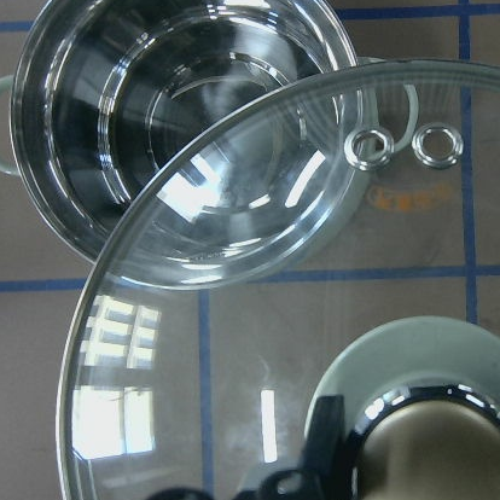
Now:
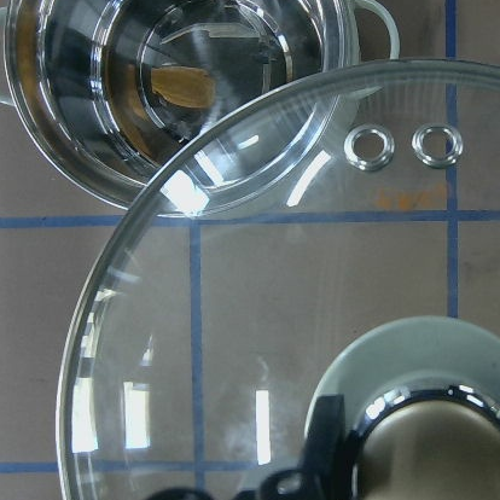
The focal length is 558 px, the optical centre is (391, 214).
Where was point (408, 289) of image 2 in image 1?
hidden
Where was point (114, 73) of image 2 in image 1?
[122, 140]
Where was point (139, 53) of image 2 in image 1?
[147, 117]
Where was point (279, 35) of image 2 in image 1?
hidden
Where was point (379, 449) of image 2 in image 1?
moved
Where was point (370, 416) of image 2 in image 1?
moved
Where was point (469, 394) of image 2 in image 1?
moved
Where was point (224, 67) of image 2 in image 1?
hidden
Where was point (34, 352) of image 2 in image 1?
[37, 422]
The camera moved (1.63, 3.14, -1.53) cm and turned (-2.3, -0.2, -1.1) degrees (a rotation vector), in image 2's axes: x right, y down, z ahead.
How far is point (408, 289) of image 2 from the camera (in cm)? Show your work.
In image 1: hidden, so can't triangulate
Estimated depth ≈ 51.8 cm
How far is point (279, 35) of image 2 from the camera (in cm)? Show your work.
In image 1: hidden, so can't triangulate
Estimated depth ≈ 46.6 cm
